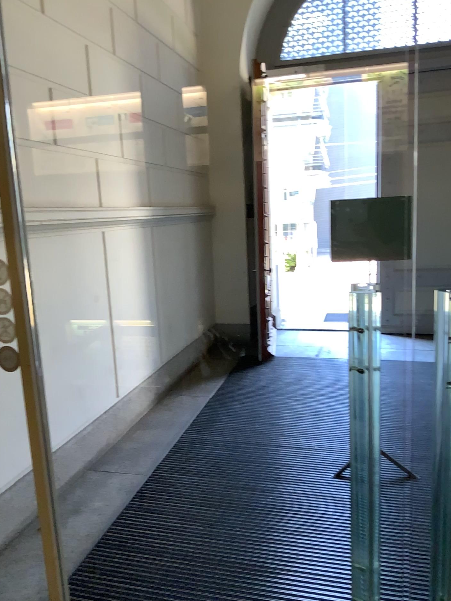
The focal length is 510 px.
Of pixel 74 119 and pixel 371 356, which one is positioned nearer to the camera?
pixel 371 356

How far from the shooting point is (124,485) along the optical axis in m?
3.36

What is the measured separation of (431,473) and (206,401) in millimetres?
2147

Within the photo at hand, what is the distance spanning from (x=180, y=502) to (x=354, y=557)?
1147 millimetres

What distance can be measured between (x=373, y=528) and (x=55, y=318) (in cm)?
221

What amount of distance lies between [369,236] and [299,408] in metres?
1.86

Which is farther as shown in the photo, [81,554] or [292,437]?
[292,437]

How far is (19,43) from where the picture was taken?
2938 mm

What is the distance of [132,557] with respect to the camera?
2.71 m

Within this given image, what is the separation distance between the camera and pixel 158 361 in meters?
4.85

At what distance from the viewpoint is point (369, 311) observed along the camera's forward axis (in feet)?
4.90

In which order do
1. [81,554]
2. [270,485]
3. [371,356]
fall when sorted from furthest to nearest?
[270,485]
[81,554]
[371,356]

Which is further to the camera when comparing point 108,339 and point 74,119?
point 108,339

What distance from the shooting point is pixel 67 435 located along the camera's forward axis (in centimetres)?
352

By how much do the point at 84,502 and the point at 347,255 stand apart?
2.29m

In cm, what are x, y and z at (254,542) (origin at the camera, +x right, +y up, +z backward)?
(15, -131, -276)

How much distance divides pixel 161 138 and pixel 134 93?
0.58 meters

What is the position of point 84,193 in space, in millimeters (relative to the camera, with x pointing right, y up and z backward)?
(-1012, 766, -3631)

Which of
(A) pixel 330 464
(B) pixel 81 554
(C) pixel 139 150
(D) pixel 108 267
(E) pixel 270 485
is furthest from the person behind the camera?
(C) pixel 139 150

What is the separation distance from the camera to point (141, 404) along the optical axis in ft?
14.7

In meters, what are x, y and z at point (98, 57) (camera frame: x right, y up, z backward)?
(-0.95, 1.83, -3.80)

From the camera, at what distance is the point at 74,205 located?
3519 millimetres

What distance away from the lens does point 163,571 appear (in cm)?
259
